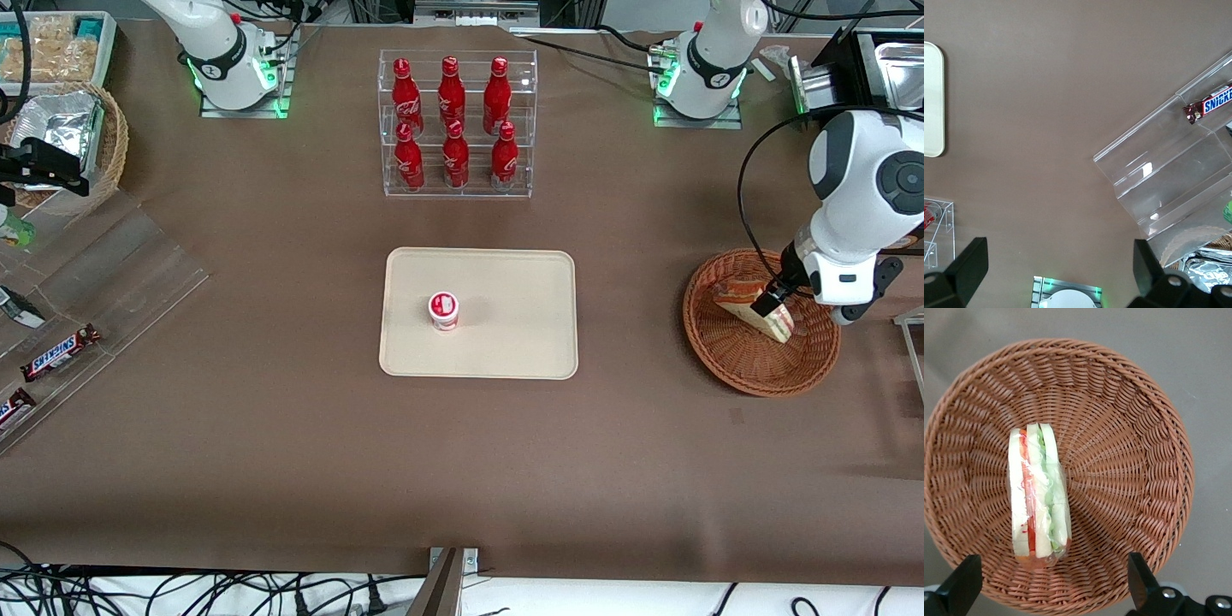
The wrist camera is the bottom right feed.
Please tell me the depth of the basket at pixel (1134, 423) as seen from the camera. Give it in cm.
29.7 centimeters.
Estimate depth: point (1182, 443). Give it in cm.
25.4 centimeters.
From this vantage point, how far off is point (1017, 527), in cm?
20.3 centimeters.
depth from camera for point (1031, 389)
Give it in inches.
11.9 inches.
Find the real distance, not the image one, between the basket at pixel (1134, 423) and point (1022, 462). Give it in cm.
14.0 centimeters.
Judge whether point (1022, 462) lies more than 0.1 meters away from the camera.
Yep.
